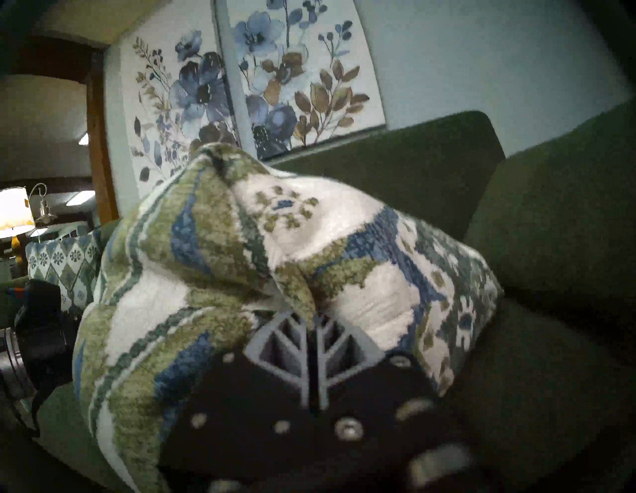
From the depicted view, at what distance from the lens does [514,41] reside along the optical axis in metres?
0.753

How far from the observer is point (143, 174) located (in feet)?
4.584

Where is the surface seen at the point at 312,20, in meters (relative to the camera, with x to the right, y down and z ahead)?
(-0.009, -1.011, 0.950)

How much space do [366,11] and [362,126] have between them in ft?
1.808

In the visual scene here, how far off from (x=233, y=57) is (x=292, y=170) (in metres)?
0.870

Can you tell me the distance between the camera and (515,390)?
0.182 metres

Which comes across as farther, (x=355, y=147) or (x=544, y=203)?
(x=355, y=147)

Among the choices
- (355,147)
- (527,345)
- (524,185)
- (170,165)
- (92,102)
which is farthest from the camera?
(92,102)

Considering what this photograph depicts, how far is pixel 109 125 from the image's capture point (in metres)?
1.477

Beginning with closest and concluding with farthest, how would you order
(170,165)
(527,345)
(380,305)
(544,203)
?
(380,305)
(527,345)
(544,203)
(170,165)

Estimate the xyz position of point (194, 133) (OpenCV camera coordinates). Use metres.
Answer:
(-0.648, -0.594, 1.233)

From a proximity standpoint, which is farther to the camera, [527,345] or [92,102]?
[92,102]

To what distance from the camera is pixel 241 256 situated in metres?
0.113

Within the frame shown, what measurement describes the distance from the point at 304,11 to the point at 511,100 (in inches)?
39.09

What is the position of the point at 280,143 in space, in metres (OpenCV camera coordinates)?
(-0.159, -0.468, 1.112)

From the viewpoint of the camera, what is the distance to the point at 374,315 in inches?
4.52

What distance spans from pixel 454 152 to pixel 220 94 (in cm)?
113.8

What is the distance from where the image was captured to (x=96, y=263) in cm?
94.8

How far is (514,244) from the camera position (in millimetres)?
291

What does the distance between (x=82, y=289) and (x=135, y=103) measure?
1187 millimetres

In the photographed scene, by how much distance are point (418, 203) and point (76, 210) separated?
25.827ft

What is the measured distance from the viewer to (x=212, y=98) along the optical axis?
45.84 inches
